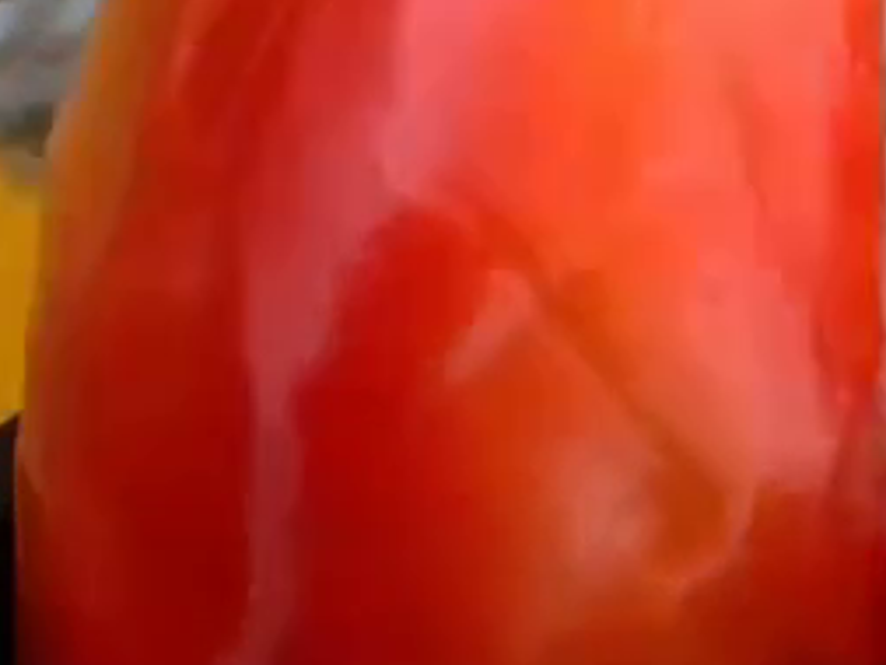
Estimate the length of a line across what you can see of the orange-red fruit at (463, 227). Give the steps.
Physical size ≈ 5.3 cm
Edge pixels: (49, 226), (883, 229)
Apparent size = √((883 - 49)² + (229 - 226)²) = 834 px
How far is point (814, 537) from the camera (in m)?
0.066
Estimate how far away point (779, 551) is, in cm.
6.5
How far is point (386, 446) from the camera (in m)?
0.062
